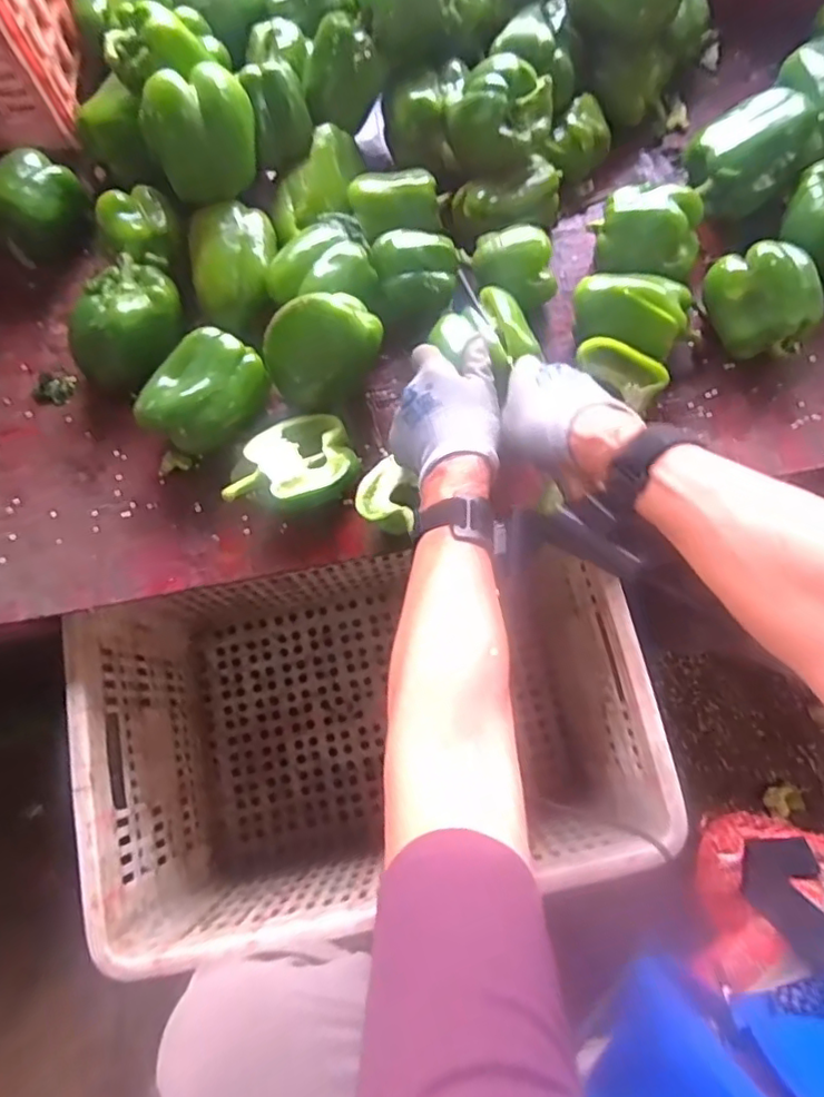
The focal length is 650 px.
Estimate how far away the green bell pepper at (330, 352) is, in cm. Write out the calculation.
Endpoints: (261, 348), (382, 348)
True span ≈ 10.9 cm
Apparent span = 382 - 261 = 121 px
Depth = focal length * true span / apparent span = 650 * 10.9 / 121 = 58.6 cm
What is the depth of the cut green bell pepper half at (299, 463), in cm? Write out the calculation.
Endpoints: (221, 496), (348, 438)
True span ≈ 12.3 cm
Apparent span = sqrt((348 - 221)^2 + (496 - 438)^2) = 140 px
Depth = focal length * true span / apparent span = 650 * 12.3 / 140 = 57.1 cm
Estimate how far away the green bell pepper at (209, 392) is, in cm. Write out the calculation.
Endpoints: (253, 348), (170, 446)
True span ≈ 12.0 cm
Apparent span = sqrt((253 - 170)^2 + (446 - 348)^2) = 128 px
Depth = focal length * true span / apparent span = 650 * 12.0 / 128 = 60.9 cm
